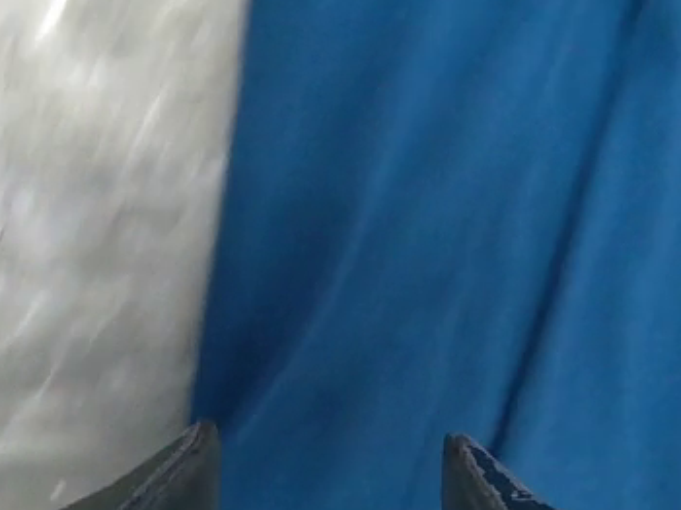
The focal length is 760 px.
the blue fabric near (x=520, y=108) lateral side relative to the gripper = Right.
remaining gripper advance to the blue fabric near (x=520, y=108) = 10.9 centimetres.
